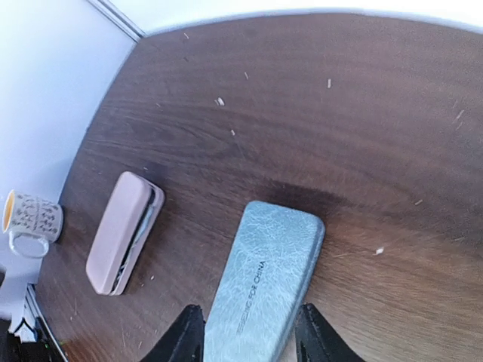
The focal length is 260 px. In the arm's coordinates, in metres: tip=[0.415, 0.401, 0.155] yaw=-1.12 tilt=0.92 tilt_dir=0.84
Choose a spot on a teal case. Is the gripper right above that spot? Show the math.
Teal case: at (275, 249)
Spot straight below the gripper: (317, 296)
Gap right in the picture ≈ -0.023 m
Gap up in the picture ≈ 0.041 m
Picture right, in the arm's axes = (cos(yaw), sin(yaw)) = (cos(-1.12), sin(-1.12)) = (0.436, -0.900)
Picture up, in the arm's axes = (-sin(yaw), cos(yaw)) = (0.900, 0.436)
Move = gap right · picture right + gap up · picture up = -0.023 · (0.436, -0.900) + 0.041 · (0.900, 0.436) = (0.027, 0.039) m
Target = tip + move = (0.415, 0.401) + (0.027, 0.039) = (0.442, 0.440) m
Length of the move = √(0.027² + 0.039²) = 0.047 m
Lined up (within 0.02 m)? 0.047 ≥ 0.02, so no
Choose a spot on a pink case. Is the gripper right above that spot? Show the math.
Pink case: at (136, 200)
Spot straight below the gripper: (317, 296)
Gap right in the picture ≈ -0.187 m
Gap up in the picture ≈ 0.106 m
Picture right, in the arm's axes = (cos(yaw), sin(yaw)) = (cos(-1.12), sin(-1.12)) = (0.436, -0.900)
Picture up, in the arm's axes = (-sin(yaw), cos(yaw)) = (0.900, 0.436)
Move = gap right · picture right + gap up · picture up = -0.187 · (0.436, -0.900) + 0.106 · (0.900, 0.436) = (0.014, 0.215) m
Target = tip + move = (0.415, 0.401) + (0.014, 0.215) = (0.429, 0.616) m
Length of the move = √(0.014² + 0.215²) = 0.215 m
Lined up (within 0.02 m)? 0.215 ≥ 0.02, so no
